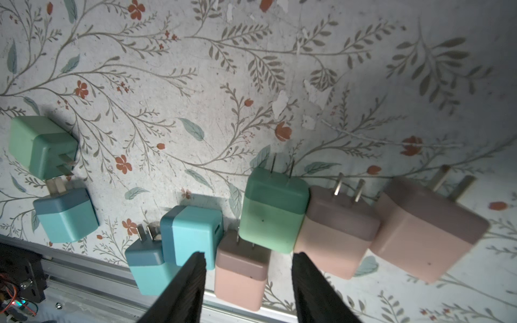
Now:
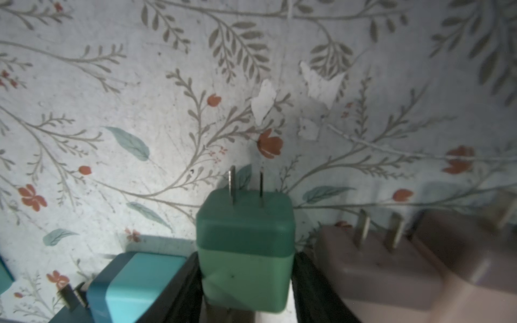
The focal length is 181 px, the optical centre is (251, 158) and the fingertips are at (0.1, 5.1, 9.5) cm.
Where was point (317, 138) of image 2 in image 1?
[314, 128]
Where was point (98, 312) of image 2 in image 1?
[165, 237]
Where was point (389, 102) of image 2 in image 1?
[362, 106]
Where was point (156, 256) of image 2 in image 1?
[201, 208]
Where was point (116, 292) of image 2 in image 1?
[179, 223]
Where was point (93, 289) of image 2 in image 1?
[164, 220]
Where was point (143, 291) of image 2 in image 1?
[197, 224]
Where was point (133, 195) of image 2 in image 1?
[190, 164]
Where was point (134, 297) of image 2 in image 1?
[191, 227]
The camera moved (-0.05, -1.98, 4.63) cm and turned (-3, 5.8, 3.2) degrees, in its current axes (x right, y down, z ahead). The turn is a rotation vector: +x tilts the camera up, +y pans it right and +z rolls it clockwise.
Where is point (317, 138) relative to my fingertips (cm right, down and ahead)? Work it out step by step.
Same point in image 1: (314, 128)
Lens distortion: small
With the camera's turn undone = (314, 128) rotated by (3, -5.8, -3.2) degrees = (293, 116)
Shift in x = 293 − 317 = -24 px
Pixels from centre = 293 − 251 = 42 px
Depth = (focal length × move right − pixels from centre × move ahead) / shift = (181 × (-0.05) − 42 × 4.63) / (-24) = (-9.05 − 194.46) / (-24) = -203.51 / (-24) = 8.5 cm
Right of the camera = (x − centre x) × depth / focal length = (317 − 251) × 8.5 / 181 = 3.1 cm
Down from the camera = (y − centre y) × depth / focal length = (138 − 158) × 8.5 / 181 = -0.9 cm
From the fingertips = (right, down, depth) − fingertips = (3.1, -0.9, 8.5) − (0.1, 5.1, 9.5) = (3.0, -6.0, -1.0) cm
Would the fingertips close on that exact spot? no
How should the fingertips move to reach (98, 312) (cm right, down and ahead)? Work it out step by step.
Same point in image 1: (165, 237)
Lens distortion: small
With the camera's turn undone = (165, 237) rotated by (3, -5.8, -3.2) degrees = (148, 235)
Shift in y = 235 − 312 = -77 px
Pixels from centre = 235 − 158 = 77 px
Depth = (focal length × move down − pixels from centre × move ahead) / shift = (181 × (-1.98) − 77 × 4.63) / (-77) = (-358.38 − 356.51) / (-77) = -714.89 / (-77) = 9.3 cm
Right of the camera ≈ -7.9 cm
Down from the camera ≈ 7.4 cm
From the fingertips = (right, down, depth) − fingertips = (-7.9, 7.4, 9.3) − (0.1, 5.1, 9.5) = (-8.0, 2.3, -0.2) cm
Would the fingertips close on that exact spot? no
